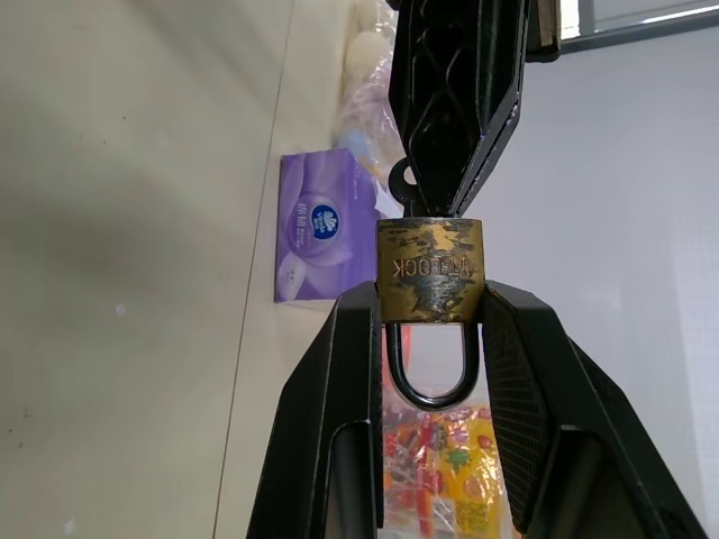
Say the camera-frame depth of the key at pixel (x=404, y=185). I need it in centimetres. 11.2 cm
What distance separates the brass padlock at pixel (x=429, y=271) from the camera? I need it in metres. 0.098 m
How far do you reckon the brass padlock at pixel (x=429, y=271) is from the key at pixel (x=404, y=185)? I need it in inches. 1.0 in
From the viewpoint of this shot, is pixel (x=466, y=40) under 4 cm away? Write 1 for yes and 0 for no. 0
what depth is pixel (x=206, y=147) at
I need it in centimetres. 28.4 cm
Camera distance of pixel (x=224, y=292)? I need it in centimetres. 29.0 cm
